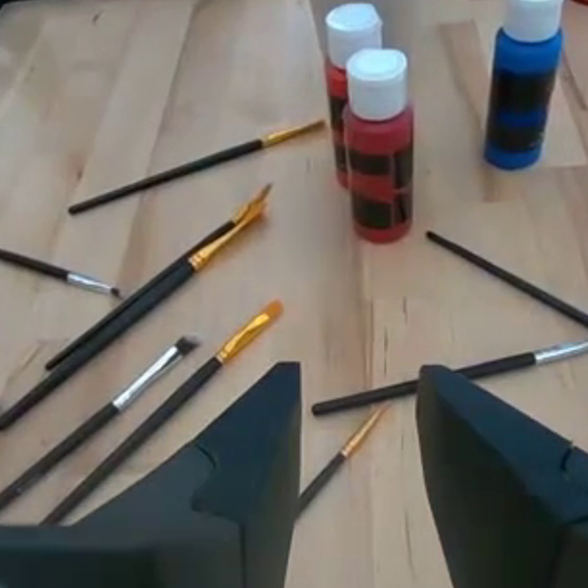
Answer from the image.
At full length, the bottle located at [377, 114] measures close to 9.8 cm.
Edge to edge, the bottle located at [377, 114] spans 3.1 cm.
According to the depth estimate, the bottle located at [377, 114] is 28.2 cm from the camera.
